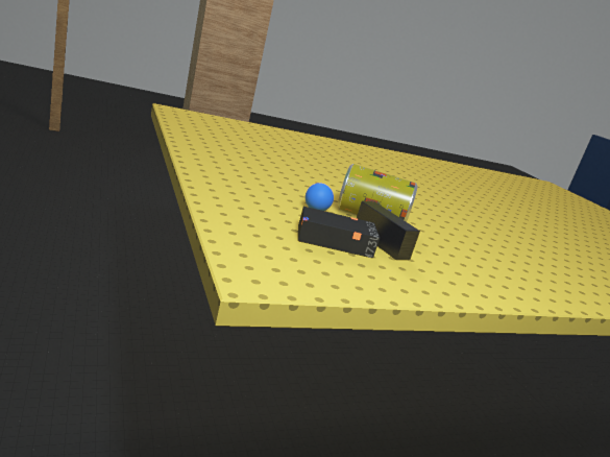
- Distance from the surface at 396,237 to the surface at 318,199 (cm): 14.1
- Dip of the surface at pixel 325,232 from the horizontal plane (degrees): 90
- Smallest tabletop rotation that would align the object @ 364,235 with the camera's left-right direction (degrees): 0
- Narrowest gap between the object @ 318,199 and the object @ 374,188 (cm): 1.2
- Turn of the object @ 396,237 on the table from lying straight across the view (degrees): 59
